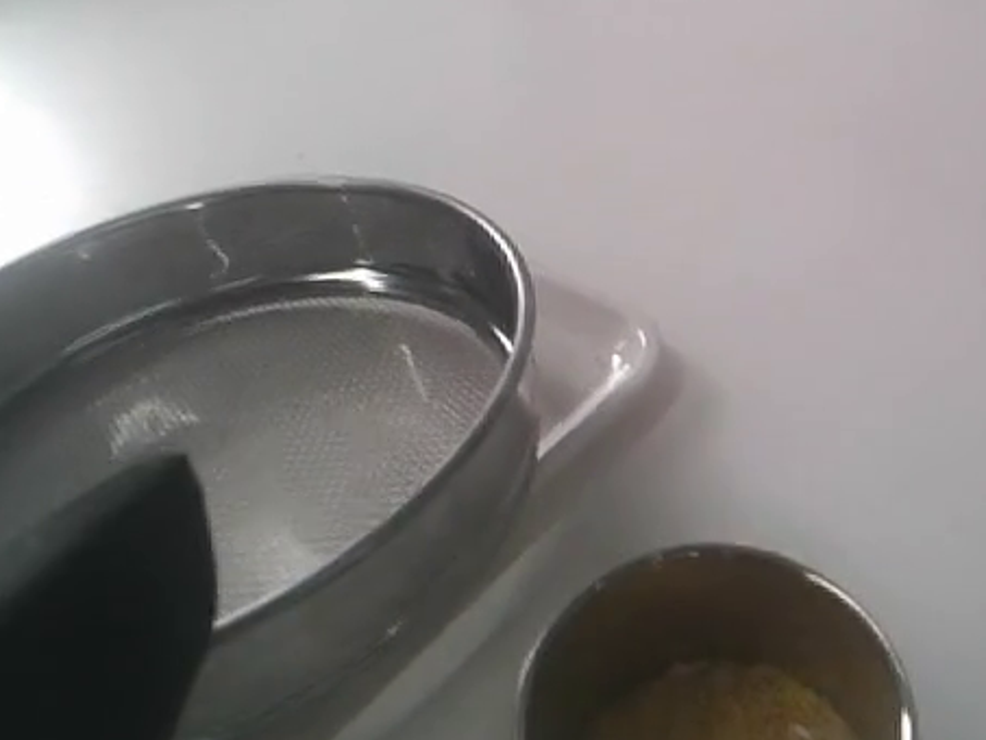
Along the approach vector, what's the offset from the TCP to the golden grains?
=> roughly 6.9 centimetres
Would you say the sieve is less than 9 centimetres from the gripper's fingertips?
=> no
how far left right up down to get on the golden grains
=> right 2.2 centimetres, down 9.8 centimetres
